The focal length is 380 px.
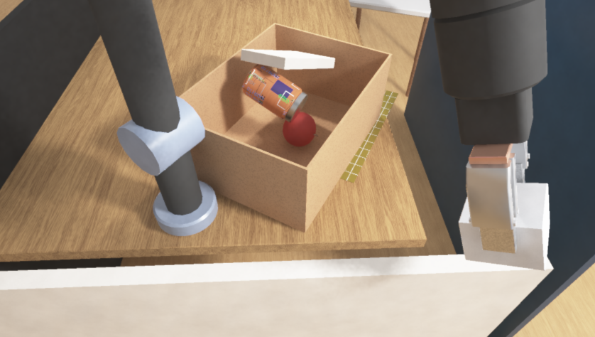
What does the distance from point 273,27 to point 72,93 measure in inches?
22.19

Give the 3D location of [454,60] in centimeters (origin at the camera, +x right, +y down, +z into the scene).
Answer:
(10.5, -7.3, 25.6)

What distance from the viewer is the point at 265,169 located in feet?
2.106

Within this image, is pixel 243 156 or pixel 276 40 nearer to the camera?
pixel 243 156

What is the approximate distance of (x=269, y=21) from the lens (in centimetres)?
131.0

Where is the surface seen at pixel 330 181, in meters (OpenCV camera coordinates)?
(0.065, 0.026, 0.746)

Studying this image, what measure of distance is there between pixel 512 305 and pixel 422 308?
10.8 cm

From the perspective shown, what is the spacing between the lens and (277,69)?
1.015 metres

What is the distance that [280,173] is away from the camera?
62.8 centimetres

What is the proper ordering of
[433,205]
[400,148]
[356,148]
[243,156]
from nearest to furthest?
[243,156], [356,148], [433,205], [400,148]

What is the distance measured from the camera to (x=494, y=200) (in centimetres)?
26.2

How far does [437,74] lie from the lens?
1.496 meters

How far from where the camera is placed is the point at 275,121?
93.3 cm

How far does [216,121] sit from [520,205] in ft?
2.187

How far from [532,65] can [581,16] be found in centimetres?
72.5

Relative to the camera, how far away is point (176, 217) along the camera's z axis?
693 millimetres

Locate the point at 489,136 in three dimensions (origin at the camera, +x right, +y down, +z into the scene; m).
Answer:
(0.137, -0.023, 0.272)

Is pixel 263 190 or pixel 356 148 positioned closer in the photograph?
pixel 263 190

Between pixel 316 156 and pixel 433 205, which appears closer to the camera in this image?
pixel 316 156

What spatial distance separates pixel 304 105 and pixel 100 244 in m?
0.559

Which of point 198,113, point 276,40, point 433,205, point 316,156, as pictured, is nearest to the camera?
point 316,156

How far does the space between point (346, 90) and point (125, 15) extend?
610 mm

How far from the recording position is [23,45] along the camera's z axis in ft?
2.827
